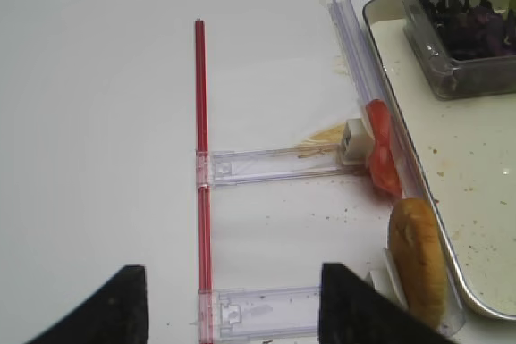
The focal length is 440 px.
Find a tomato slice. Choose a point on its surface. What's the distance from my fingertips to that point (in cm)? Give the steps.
Where the fingertips would meet: pixel (234, 294), depth ≈ 12.1 cm
Tomato slice: pixel (382, 163), depth ≈ 34.9 cm
Forward = object depth - fingertip depth = 34.9 - 12.1 = 22.8 cm
Right of the fingertips ≈ 11.9 cm
Down from the fingertips ≈ -5.3 cm
Straight-line distance = √(forward² + right² + down²) = √(22.8² + 11.9² + (-5.3)²) = 26.3 cm
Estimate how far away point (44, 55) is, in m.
0.520
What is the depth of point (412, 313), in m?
0.272
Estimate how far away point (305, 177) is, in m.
0.397
